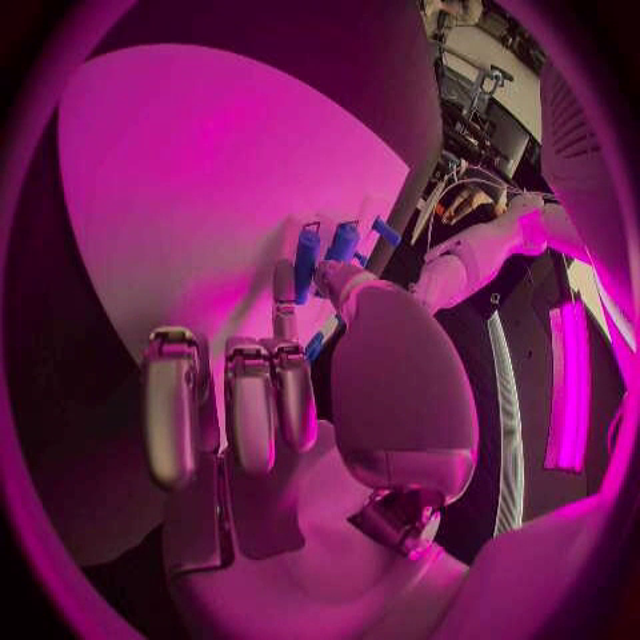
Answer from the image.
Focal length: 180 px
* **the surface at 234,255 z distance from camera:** 9.7 cm.
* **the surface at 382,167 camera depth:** 17.8 cm.
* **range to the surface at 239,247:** 9.7 cm.
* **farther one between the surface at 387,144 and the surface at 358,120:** The surface at 387,144.
